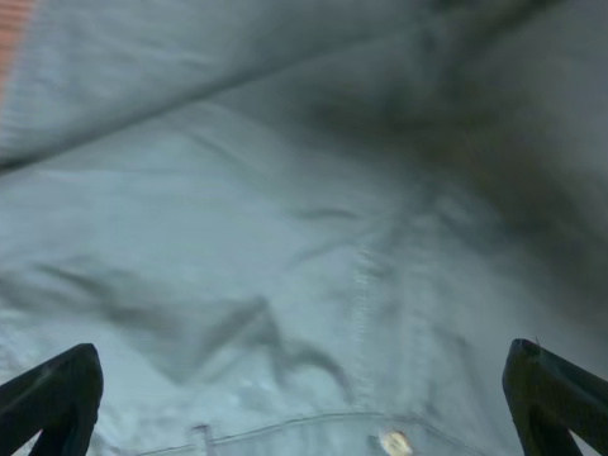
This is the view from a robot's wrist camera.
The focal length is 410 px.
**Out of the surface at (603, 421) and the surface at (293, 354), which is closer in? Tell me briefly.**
The surface at (603, 421) is nearer.

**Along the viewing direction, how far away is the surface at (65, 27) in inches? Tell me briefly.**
Somewhere near 10.1 inches.

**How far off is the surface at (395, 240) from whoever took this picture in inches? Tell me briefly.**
It's roughly 10.1 inches from the lens.

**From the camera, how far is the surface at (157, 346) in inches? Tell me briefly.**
Roughly 10.1 inches from the viewpoint.

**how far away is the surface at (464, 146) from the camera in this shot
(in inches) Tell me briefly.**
I'd say 9.7 inches.

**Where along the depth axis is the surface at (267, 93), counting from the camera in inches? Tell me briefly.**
It's 10.1 inches away.

